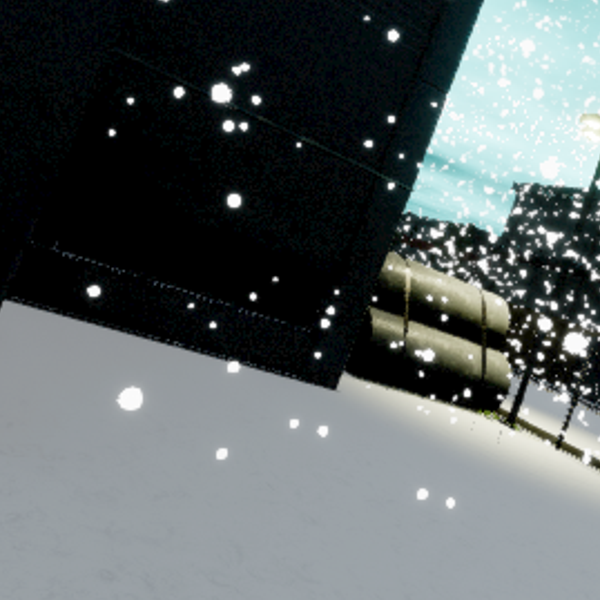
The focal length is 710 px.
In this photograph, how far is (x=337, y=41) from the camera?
1554 centimetres

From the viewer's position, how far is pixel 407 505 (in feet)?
33.0

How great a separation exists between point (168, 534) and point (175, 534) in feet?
0.22

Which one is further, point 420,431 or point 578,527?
point 420,431

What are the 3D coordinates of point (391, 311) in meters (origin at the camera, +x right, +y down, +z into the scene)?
(2.92, 0.26, 21.67)

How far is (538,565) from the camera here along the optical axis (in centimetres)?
942

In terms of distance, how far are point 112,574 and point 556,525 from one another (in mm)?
8484

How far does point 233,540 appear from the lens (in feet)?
23.1

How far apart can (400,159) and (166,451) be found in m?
9.97

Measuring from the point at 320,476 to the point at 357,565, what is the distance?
2567mm

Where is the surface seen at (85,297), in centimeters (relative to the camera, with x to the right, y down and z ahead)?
(-404, -15, 1483)

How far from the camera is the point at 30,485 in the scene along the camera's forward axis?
6795 mm

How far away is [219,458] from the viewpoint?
28.9ft

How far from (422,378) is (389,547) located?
43.3 ft

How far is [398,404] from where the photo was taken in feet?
60.2

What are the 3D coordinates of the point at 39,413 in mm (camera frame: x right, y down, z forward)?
(-2805, 1195, 8660)

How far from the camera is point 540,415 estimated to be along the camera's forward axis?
2697 centimetres

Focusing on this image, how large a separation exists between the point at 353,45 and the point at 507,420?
41.5 ft

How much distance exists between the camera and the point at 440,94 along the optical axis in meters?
16.5
